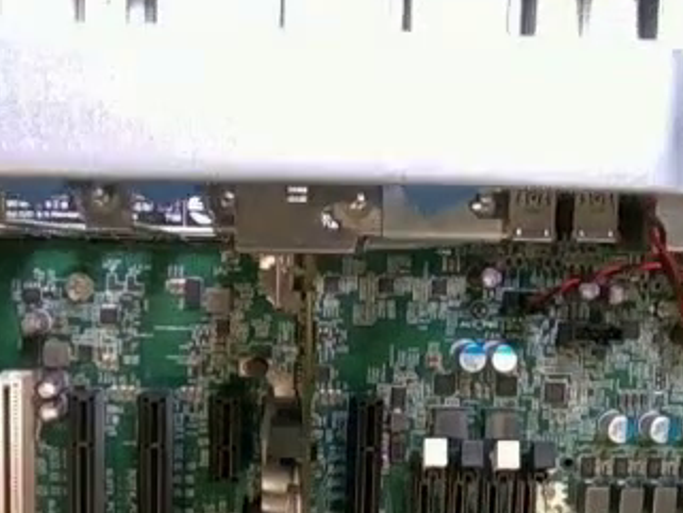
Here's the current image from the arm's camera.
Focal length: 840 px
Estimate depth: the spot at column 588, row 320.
About 254 millimetres from the camera.

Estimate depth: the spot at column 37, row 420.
About 235 millimetres from the camera.

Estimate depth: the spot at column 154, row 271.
About 242 millimetres from the camera.

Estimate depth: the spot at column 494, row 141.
About 96 millimetres from the camera.

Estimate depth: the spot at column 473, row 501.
About 248 millimetres from the camera.

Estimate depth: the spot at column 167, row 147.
About 91 millimetres from the camera.

